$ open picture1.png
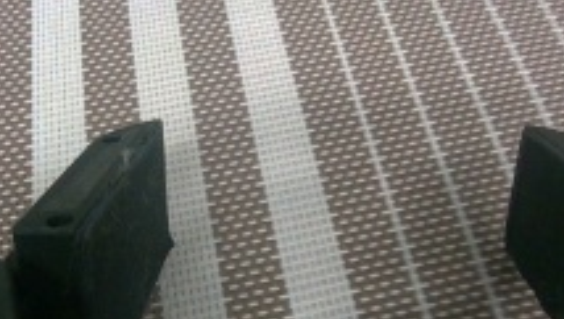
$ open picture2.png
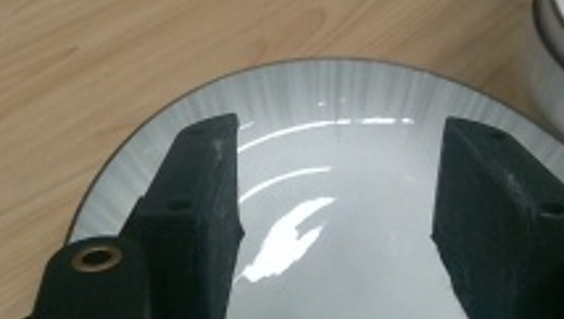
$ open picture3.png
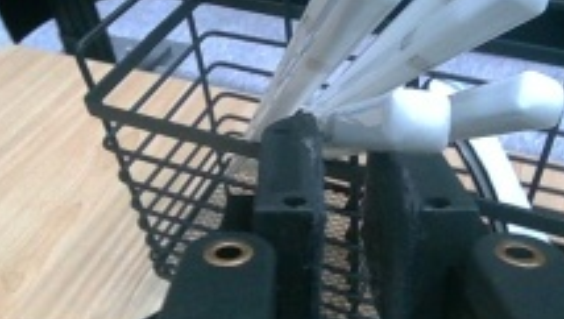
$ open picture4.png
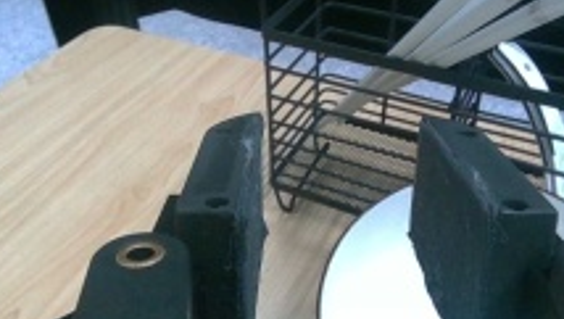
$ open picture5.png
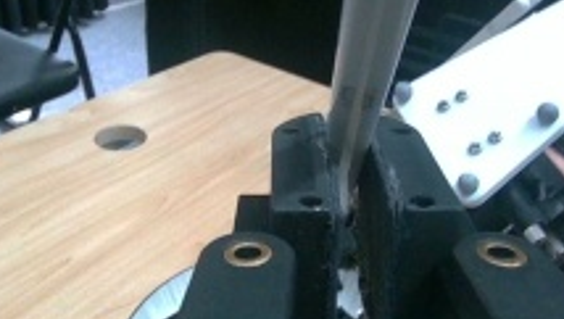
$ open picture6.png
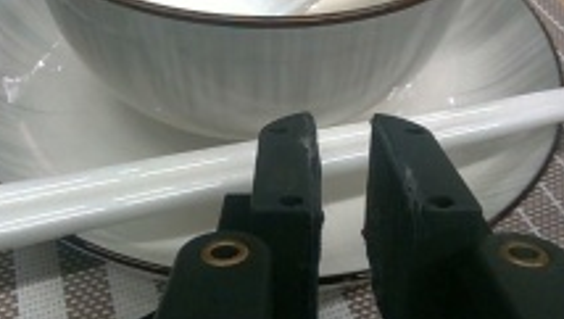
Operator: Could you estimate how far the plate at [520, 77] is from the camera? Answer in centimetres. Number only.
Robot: 17.8
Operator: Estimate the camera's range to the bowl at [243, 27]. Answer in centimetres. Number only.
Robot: 10.6
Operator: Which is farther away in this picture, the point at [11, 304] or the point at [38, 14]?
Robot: point at [38, 14]
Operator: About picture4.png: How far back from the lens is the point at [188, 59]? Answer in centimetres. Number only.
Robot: 51.5
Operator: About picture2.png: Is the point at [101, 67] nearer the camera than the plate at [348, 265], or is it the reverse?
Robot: plate at [348, 265]
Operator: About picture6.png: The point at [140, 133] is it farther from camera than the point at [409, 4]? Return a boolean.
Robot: true
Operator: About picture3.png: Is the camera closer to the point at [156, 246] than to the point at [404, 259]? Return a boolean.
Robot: false
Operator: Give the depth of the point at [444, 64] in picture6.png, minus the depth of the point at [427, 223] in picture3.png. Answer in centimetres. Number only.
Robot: 12.5
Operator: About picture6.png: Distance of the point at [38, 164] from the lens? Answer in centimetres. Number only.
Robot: 15.5
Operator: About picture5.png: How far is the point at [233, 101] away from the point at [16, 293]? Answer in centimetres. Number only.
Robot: 33.1
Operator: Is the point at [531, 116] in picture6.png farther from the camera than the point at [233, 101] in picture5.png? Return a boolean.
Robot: false
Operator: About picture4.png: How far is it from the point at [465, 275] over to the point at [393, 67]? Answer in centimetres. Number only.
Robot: 18.4
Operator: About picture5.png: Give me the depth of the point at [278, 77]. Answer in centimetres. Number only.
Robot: 71.5
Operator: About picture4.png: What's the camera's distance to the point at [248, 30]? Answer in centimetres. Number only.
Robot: 155.8
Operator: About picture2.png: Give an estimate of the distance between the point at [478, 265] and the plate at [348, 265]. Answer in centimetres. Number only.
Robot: 13.1
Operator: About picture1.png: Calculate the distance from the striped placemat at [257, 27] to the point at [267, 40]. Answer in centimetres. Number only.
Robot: 0.4
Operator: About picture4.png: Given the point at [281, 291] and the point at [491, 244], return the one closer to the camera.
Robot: point at [491, 244]
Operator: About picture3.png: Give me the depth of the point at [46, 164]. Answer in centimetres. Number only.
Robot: 37.1
